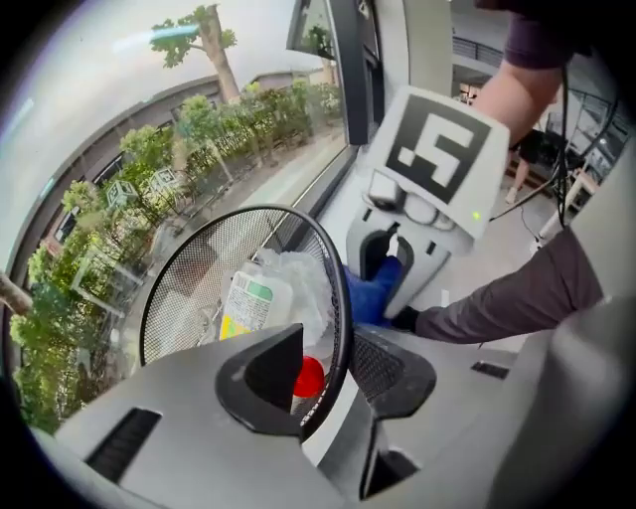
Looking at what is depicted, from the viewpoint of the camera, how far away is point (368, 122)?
643 millimetres

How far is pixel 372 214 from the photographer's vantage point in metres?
0.138

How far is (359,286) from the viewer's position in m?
0.149

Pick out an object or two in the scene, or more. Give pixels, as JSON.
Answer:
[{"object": "red cap", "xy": [310, 378]}]

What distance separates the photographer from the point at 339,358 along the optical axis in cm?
9.1

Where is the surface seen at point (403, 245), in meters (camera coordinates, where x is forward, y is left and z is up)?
(0.125, -0.075, 0.008)

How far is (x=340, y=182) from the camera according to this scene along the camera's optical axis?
62.2cm

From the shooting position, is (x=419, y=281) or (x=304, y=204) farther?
(x=304, y=204)

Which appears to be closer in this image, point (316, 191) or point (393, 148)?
point (393, 148)

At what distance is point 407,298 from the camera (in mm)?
128

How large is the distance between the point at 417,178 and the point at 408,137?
26mm

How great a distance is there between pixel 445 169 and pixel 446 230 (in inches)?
1.81

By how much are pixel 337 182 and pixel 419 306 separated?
68.9cm

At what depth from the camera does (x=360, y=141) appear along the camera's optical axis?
73.0cm

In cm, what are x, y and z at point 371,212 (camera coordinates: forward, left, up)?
(14.3, -5.0, 4.1)

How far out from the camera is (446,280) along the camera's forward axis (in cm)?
65.3

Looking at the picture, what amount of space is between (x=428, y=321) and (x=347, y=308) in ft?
1.648

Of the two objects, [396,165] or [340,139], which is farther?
[340,139]
